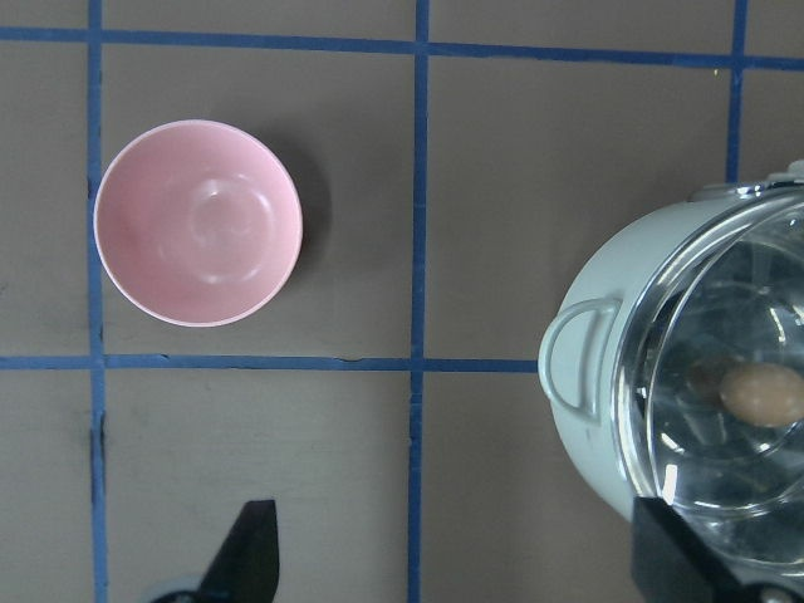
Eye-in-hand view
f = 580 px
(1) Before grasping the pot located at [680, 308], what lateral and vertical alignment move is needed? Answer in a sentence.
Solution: Before approaching the pot, the arm must first move 5.4 inches right and 1.5 inches up.
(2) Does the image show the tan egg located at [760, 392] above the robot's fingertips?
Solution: Yes.
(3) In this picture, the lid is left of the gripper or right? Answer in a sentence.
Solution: From the hand's current position, the lid is to the right.
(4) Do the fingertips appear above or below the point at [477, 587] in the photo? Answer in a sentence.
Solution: In the photo, the fingertips are above the point at [477, 587].
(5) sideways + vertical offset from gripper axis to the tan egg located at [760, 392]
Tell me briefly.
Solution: Shift 8.8 inches right and 1.0 inches down.
